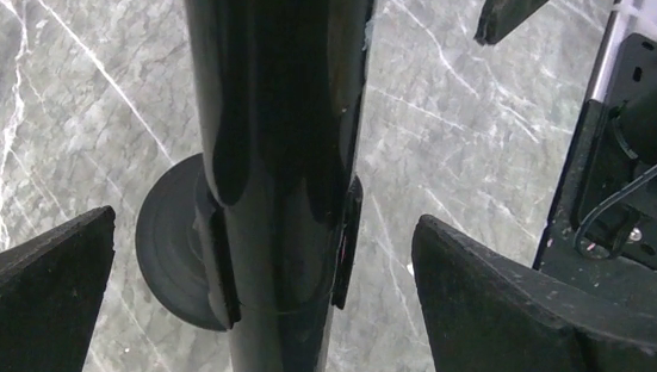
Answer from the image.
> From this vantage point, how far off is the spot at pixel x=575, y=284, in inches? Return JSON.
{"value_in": 14.4}
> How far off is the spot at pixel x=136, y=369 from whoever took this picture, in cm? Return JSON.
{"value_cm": 28.9}
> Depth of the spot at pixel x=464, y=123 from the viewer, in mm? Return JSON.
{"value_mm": 396}
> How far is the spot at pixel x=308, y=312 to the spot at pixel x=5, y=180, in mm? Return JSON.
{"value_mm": 260}
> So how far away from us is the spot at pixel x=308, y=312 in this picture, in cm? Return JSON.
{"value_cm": 14.5}
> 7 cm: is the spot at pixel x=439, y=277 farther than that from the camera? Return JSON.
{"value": true}
